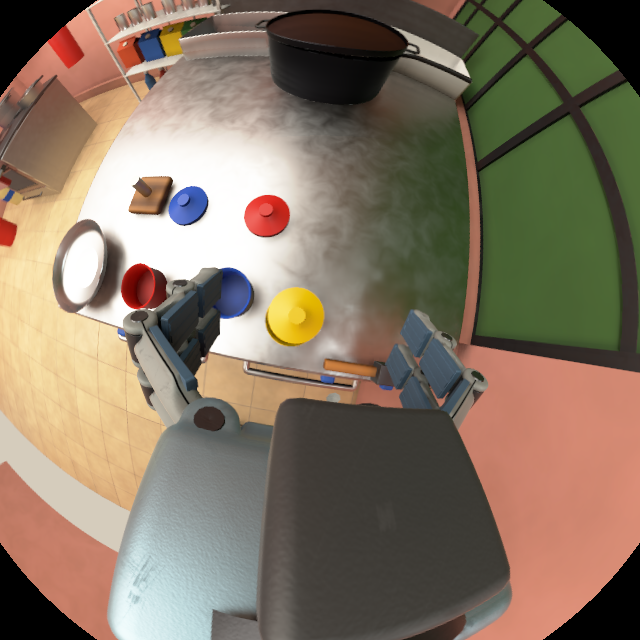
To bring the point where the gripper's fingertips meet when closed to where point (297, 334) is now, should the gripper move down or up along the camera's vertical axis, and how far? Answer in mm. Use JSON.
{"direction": "down", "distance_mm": 24}

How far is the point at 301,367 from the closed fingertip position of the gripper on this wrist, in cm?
34.5

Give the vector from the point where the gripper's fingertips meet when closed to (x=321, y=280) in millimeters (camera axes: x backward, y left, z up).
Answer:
(-331, -8, 83)

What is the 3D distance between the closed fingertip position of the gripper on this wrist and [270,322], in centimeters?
26.0

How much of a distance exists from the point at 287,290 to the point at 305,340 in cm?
9.2

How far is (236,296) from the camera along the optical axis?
1.489 ft

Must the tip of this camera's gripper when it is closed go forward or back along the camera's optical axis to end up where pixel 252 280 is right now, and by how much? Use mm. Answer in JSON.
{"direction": "forward", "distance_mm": 311}

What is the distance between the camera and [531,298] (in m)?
0.39

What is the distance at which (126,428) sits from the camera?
115.9 cm

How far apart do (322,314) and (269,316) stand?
9.2 cm

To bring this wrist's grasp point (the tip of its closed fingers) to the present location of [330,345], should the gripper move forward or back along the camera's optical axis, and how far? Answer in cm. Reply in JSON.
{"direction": "forward", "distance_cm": 33.7}

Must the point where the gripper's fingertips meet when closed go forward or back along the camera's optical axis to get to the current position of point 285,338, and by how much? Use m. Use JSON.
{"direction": "forward", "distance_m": 0.251}

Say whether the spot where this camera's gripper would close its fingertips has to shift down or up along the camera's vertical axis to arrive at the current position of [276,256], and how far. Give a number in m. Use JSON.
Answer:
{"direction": "up", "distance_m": 0.132}

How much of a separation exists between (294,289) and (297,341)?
9.0 cm

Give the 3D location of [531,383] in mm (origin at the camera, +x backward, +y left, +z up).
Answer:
(-344, -451, -135)

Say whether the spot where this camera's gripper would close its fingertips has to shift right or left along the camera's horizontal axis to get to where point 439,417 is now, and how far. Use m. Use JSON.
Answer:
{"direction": "right", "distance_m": 0.025}

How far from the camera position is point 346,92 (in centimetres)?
42.1

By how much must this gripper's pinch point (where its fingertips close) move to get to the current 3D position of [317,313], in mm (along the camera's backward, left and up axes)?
(-255, 0, 12)

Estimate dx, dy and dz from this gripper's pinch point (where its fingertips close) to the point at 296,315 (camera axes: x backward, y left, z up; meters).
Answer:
(-0.229, 0.033, 0.008)

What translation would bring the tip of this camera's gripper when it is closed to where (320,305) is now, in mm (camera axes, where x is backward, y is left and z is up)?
(-259, -6, 26)
